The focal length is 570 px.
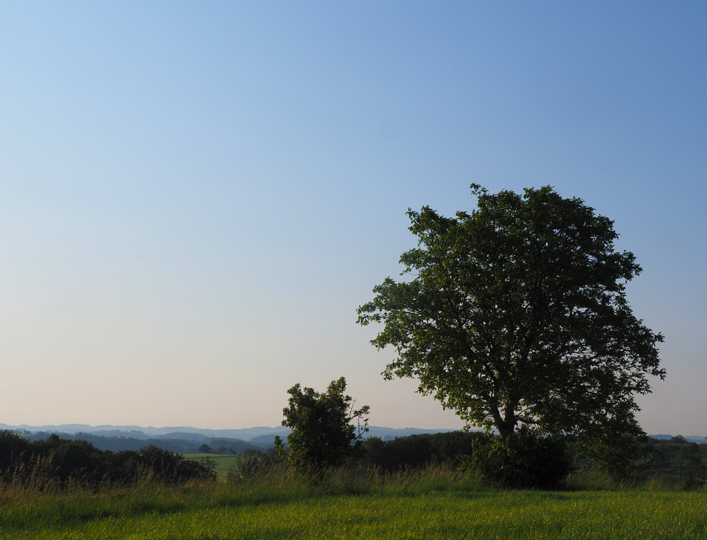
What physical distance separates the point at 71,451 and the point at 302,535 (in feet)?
154

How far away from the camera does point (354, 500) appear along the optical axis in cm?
1431

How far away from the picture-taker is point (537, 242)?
76.1 ft

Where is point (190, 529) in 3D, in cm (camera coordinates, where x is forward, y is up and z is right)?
(983, -435, -273)

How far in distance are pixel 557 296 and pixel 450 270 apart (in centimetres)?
439

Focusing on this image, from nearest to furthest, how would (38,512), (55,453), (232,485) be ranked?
1. (38,512)
2. (232,485)
3. (55,453)

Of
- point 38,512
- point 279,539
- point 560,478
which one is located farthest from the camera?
point 560,478

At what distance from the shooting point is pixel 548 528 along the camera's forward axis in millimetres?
9597

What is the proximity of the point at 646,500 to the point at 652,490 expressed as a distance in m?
5.84

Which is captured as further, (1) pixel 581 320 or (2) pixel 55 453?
(2) pixel 55 453

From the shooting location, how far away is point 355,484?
17361mm

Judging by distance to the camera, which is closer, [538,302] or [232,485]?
[232,485]

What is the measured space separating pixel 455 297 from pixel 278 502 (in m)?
12.3

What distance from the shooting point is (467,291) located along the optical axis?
23761mm

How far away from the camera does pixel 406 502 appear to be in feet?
44.7

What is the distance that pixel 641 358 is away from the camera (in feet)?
77.9

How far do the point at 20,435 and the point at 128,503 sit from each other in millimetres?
53721

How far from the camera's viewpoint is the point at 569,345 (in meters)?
23.6

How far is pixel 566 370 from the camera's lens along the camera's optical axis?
23099 millimetres

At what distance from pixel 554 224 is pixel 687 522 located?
15.1 meters

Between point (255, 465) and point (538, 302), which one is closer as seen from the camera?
point (255, 465)

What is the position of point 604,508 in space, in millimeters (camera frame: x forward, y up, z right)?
(12217, -4995, 5281)

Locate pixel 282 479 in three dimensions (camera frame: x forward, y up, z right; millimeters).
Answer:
(17141, -6160, -2087)
